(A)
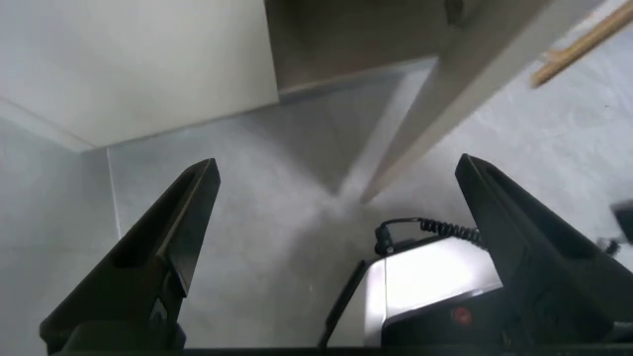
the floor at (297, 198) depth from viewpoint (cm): 76.2
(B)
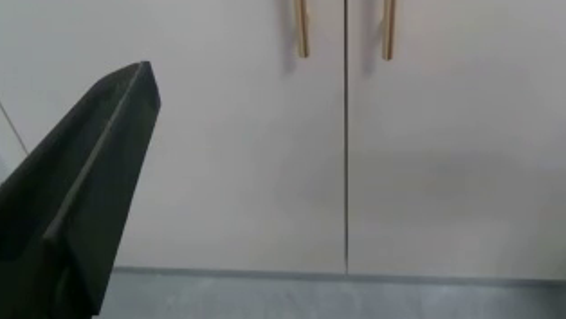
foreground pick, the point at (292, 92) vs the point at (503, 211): point at (292, 92)
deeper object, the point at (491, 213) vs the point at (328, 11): point at (491, 213)
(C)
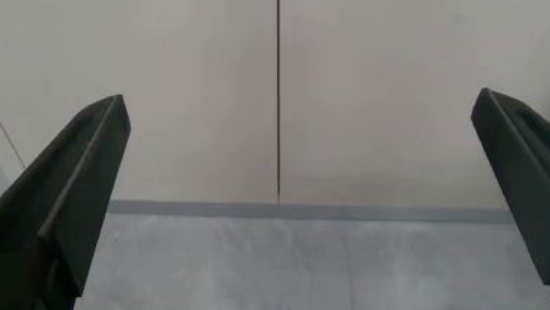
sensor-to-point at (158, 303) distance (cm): 75.6
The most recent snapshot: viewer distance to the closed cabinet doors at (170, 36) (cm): 53.3
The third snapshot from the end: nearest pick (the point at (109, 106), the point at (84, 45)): point at (84, 45)
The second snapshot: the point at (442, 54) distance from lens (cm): 56.6
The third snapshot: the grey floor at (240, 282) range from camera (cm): 78.0
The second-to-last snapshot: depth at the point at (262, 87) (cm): 62.5
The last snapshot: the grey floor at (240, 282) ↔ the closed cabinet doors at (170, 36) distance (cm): 43.1
